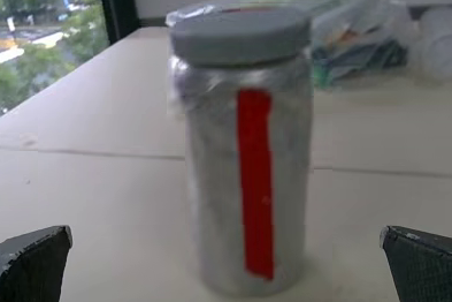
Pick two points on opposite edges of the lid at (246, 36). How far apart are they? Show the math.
Physical size ~ 4.4 cm
Endpoints: (171, 43), (310, 31)
Size in pixels = sqrt((310 - 171)**2 + (43 - 31)**2) = 140 px
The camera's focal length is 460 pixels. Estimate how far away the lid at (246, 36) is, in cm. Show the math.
Distance from the camera = focal length * physical size / size in pixels = 460 * 4.4 / 140 = 14.5 cm
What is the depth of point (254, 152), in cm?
14.7
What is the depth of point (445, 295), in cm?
7.7
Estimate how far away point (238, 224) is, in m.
0.16
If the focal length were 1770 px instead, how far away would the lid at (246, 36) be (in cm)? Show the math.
Distance from the camera = focal length * physical size / size in pixels = 1770 * 4.4 / 140 = 55.6 cm
